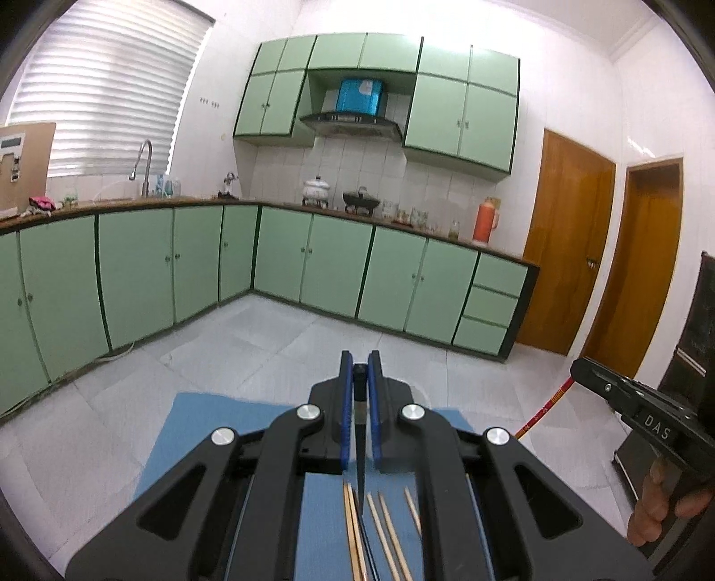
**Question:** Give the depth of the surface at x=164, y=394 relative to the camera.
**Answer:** 3.1 ft

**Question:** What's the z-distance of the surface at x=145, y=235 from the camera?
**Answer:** 3.5 ft

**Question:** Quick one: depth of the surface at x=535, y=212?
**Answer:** 6.6 ft

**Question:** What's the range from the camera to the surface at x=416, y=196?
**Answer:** 7.4 ft

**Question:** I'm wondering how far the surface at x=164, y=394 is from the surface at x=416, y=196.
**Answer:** 7.5 ft

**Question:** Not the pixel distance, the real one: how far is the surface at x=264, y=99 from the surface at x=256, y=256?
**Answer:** 4.7 ft

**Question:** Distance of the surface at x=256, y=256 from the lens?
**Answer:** 7.1 ft

